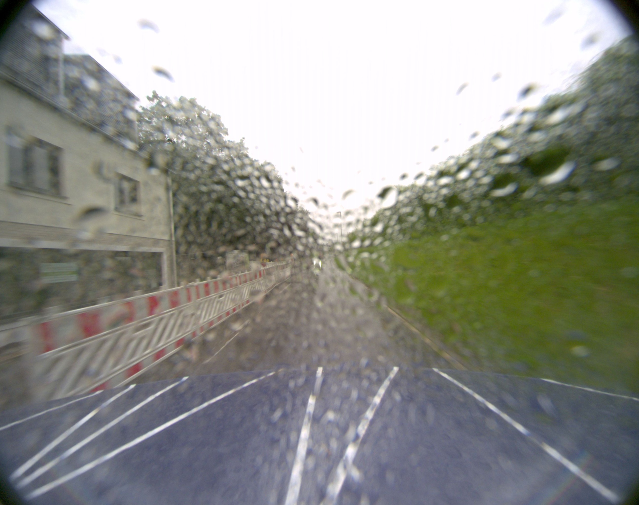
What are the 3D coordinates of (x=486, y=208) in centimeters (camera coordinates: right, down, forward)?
(603, -170, 815)

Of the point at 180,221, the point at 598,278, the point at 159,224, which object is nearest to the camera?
the point at 598,278

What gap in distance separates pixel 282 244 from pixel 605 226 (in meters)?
29.4

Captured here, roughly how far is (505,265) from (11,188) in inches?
428

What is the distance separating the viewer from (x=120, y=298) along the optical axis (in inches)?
299

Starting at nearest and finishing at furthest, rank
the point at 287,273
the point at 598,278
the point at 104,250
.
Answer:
the point at 598,278 → the point at 104,250 → the point at 287,273

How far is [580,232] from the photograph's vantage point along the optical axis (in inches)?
152

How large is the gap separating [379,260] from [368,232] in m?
16.7

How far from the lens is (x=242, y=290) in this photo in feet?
20.8

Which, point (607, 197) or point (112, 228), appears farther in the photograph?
point (112, 228)

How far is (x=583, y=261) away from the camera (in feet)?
10.8

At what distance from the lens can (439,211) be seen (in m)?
11.2

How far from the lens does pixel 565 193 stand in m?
5.61

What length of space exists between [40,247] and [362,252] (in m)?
21.1

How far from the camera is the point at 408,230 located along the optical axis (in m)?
15.3

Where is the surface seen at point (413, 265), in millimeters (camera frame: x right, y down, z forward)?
(3428, 405, 8310)

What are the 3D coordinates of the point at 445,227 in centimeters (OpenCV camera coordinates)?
(579, -128, 1040)

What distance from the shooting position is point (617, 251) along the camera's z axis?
305cm

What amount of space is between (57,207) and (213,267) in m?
13.9

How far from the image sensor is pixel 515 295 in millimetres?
3766

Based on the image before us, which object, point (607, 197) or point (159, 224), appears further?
point (159, 224)

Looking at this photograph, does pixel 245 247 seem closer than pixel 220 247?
No

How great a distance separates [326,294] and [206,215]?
12.5m
